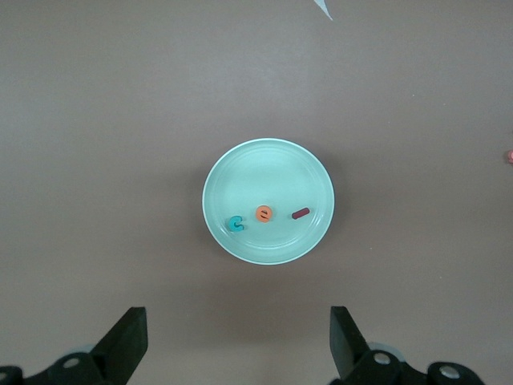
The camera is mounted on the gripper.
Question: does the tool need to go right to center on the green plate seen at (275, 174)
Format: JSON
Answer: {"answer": true}

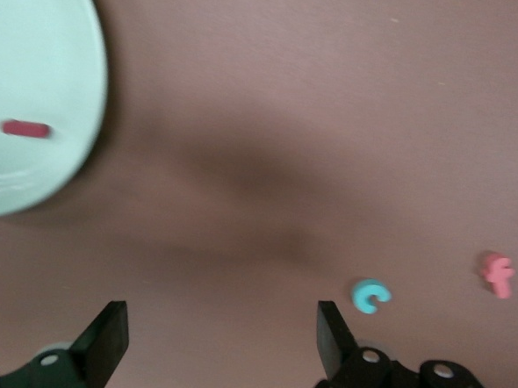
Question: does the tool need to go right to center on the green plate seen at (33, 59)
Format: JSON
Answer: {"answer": false}

